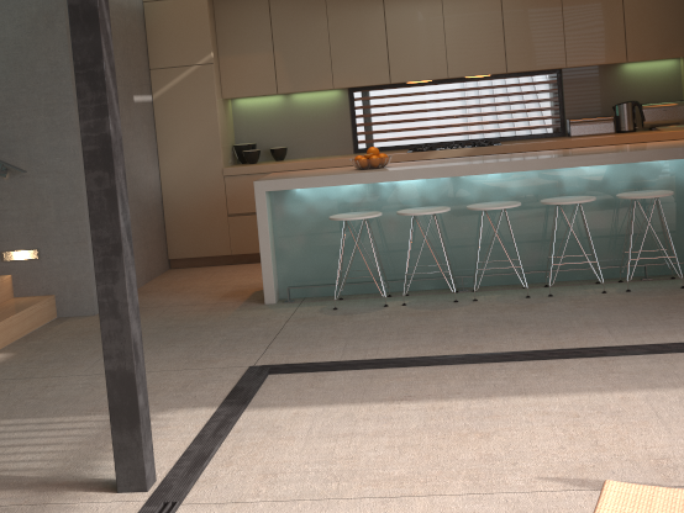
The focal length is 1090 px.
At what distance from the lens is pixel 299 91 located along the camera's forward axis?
999cm

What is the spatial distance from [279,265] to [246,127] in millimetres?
2760

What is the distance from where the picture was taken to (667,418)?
15.4 ft

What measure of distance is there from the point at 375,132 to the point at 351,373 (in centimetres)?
496

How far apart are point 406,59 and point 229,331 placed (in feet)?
12.3

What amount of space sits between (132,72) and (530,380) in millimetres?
5258

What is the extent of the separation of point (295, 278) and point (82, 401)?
105 inches

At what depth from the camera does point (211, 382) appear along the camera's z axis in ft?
19.1

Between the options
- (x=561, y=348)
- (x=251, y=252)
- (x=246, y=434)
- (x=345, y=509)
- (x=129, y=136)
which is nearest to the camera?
(x=345, y=509)

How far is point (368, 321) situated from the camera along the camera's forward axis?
707 cm

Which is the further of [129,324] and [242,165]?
[242,165]

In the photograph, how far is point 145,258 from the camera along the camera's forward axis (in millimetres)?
9409

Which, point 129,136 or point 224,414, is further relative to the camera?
point 129,136

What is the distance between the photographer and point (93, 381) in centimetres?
608

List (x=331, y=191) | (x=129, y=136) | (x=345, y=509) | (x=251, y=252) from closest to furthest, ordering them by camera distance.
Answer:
1. (x=345, y=509)
2. (x=331, y=191)
3. (x=129, y=136)
4. (x=251, y=252)

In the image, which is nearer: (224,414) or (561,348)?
(224,414)

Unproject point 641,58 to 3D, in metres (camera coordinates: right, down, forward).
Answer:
(2.64, -1.75, 9.59)

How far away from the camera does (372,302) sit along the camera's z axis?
7.68 meters

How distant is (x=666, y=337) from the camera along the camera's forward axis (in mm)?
5998

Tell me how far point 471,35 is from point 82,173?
3.79 m

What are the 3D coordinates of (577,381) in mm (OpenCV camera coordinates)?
(1130, 598, 5357)

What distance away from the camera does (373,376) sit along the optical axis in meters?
5.77

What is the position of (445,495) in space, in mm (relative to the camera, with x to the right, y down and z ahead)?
(370, 857, 4034)
